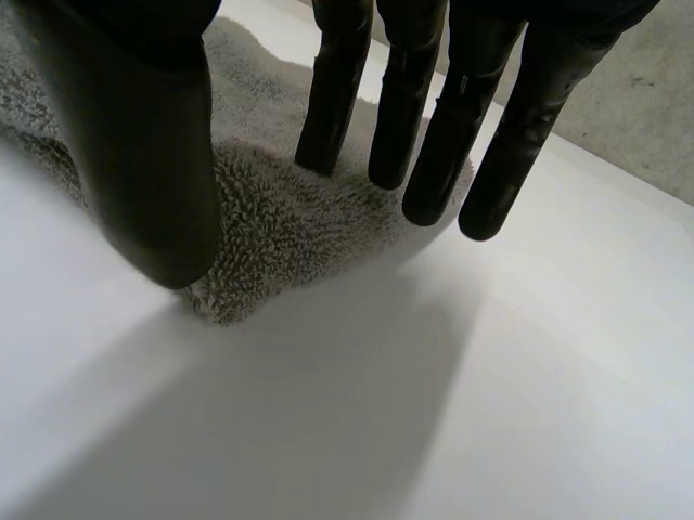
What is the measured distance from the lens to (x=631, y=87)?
58.1 centimetres

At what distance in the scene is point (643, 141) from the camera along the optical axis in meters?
0.598

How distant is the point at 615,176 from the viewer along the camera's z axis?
59.0 cm

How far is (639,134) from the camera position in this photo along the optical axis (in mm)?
598

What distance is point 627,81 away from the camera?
0.580 m

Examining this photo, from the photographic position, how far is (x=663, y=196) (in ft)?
1.901

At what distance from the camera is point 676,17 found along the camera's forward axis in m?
0.534
